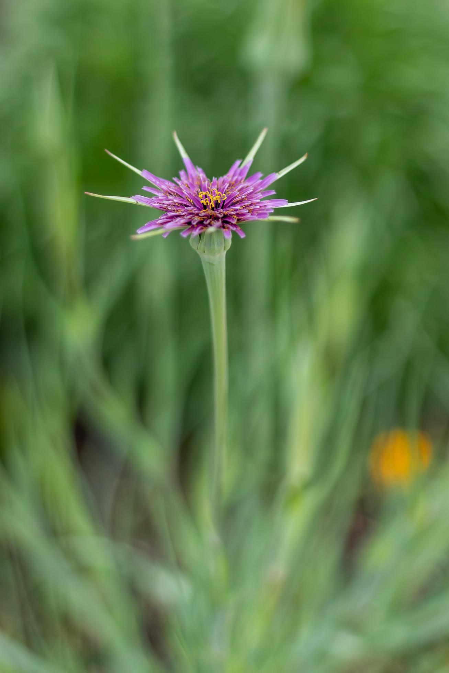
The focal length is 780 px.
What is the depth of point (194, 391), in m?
0.555
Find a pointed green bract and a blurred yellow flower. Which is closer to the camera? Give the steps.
Pointed green bract: pixel (117, 198), depth ~ 19.4 cm
Blurred yellow flower: pixel (399, 457), depth ~ 51.4 cm
Compare the depths: 19.4 < 51.4
Closer to the camera: pointed green bract
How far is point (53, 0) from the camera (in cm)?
53.8
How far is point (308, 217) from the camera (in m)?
0.532
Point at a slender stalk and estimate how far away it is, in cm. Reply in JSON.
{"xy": [219, 328], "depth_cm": 21.8}
